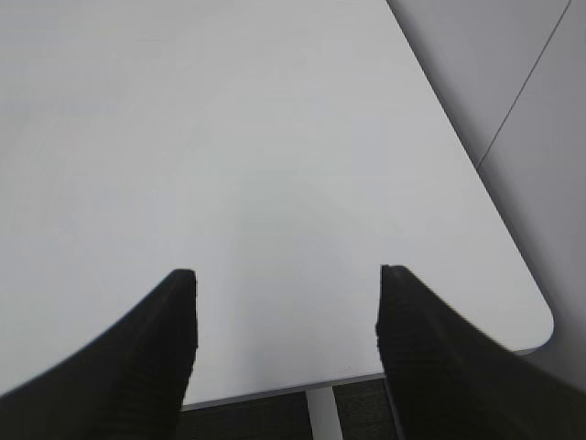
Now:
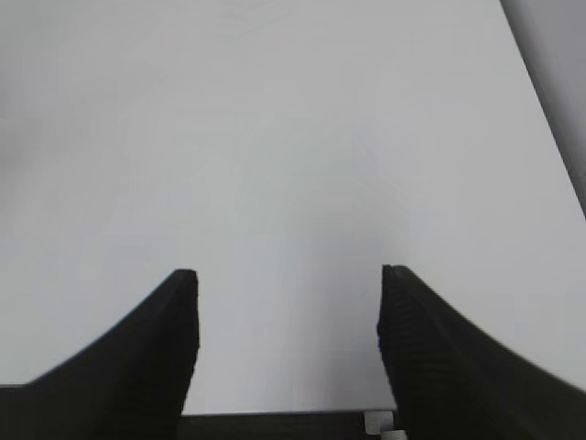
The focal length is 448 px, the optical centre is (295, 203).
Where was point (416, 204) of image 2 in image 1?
[333, 185]
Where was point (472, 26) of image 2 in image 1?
[368, 37]
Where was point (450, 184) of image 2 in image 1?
[363, 166]
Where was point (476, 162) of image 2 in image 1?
[384, 146]
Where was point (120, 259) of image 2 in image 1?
[25, 262]
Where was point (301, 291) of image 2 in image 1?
[227, 273]
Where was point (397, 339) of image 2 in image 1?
on the gripper
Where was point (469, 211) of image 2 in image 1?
[382, 187]
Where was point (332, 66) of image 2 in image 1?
[244, 72]
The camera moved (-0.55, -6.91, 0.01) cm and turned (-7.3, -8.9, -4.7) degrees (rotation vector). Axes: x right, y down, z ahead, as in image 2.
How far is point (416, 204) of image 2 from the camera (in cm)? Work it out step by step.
Same point in image 1: (333, 185)
Lens distortion: small
Corrected for the turn = (333, 185) rotated by (7.3, 8.9, 4.7) degrees = (409, 132)
Parallax in y = 132 − 204 = -72 px
Pixels from centre = 132 − 203 = -71 px
Depth = (focal length × move down − pixels from centre × move ahead) ÷ parallax = (448 × (-6.91) − (-71) × 0.01) ÷ (-72) = (-3095.68 − (-0.71)) ÷ (-72) = -3094.97 ÷ (-72) = 43.0 cm
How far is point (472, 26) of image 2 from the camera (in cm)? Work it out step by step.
Same point in image 1: (368, 37)
Lens distortion: small
Corrected for the turn = (368, 37) rotated by (7.3, 8.9, 4.7) degrees = (466, -30)
Parallax in y = -30 − 26 = -56 px
Pixels from centre = -30 − 203 = -233 px
Depth = (focal length × move down − pixels from centre × move ahead) ÷ parallax = (448 × (-6.91) − (-233) × 0.01) ÷ (-56) = (-3095.68 − (-2.33)) ÷ (-56) = -3093.35 ÷ (-56) = 55.2 cm
